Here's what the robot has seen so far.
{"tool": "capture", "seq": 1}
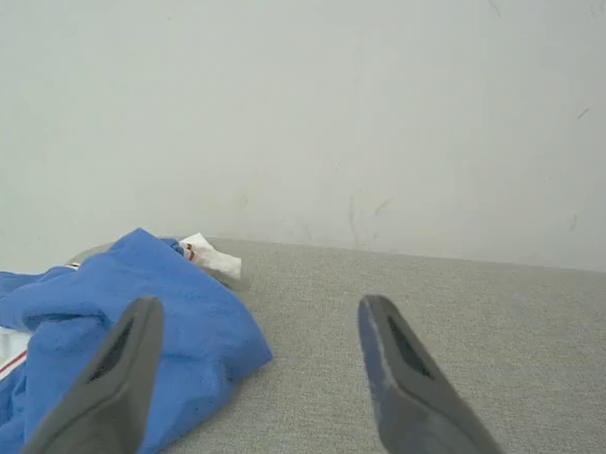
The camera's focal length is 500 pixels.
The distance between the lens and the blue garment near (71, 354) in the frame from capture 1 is 27.5 cm.
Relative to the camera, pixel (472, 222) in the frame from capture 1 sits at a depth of 62.9 cm.
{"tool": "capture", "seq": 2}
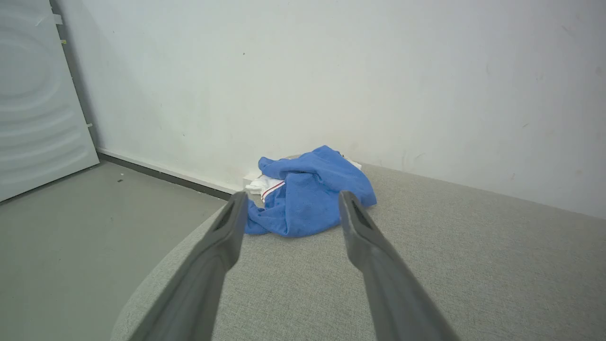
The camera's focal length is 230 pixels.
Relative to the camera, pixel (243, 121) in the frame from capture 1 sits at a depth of 60.8 cm.
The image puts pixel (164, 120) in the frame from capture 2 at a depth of 96.7 cm.
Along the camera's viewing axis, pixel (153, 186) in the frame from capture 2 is 110.6 cm out.
